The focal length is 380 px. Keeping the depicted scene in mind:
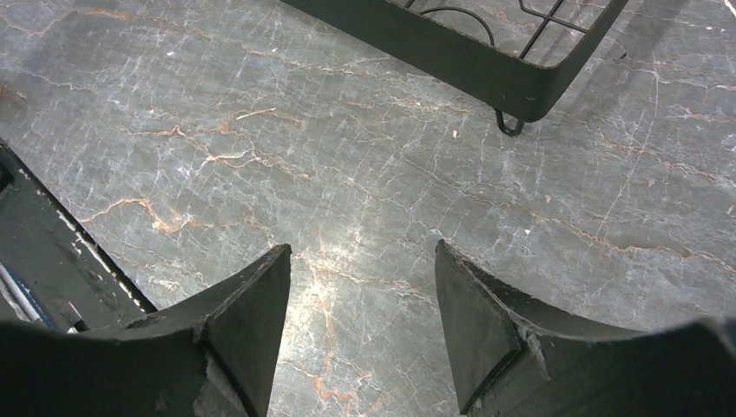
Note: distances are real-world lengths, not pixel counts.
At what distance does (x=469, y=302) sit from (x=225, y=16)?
0.345 m

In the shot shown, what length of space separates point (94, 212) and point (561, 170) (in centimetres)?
35.6

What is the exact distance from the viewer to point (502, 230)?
0.230 meters

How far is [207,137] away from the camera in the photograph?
30.2cm

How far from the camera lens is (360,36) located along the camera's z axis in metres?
0.260

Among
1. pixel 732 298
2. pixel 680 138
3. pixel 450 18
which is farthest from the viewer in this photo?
pixel 450 18

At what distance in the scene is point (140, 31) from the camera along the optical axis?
1.168 ft

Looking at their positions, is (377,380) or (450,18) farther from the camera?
(450,18)

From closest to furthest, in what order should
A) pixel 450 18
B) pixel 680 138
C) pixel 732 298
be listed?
pixel 732 298 < pixel 680 138 < pixel 450 18

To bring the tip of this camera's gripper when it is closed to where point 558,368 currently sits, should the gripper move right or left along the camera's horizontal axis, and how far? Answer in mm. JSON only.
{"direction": "right", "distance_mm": 30}

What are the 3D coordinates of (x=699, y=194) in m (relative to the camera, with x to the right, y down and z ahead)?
(0.189, -0.009, 0.211)

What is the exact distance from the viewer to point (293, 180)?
273mm

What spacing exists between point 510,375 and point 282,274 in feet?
0.272

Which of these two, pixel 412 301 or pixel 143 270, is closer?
pixel 412 301

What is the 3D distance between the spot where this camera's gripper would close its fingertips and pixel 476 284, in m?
0.060

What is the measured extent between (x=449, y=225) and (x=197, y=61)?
26.1 centimetres

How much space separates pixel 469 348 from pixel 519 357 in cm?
3.3

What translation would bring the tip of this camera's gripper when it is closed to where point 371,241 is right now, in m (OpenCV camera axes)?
(0.005, 0.004, 0.097)

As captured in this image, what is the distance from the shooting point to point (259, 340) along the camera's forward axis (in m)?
0.104

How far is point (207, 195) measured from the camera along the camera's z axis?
0.287 meters

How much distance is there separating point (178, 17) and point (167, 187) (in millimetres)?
171

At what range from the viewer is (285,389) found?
0.767ft

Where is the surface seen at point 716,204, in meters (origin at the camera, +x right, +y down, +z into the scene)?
(0.196, -0.003, 0.208)

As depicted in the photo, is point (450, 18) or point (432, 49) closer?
point (432, 49)

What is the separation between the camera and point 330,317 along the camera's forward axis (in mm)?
240

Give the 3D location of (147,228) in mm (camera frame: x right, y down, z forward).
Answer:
(-170, 15, 291)

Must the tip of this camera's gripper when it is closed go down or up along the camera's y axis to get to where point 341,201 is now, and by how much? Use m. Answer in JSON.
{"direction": "up", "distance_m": 0.022}
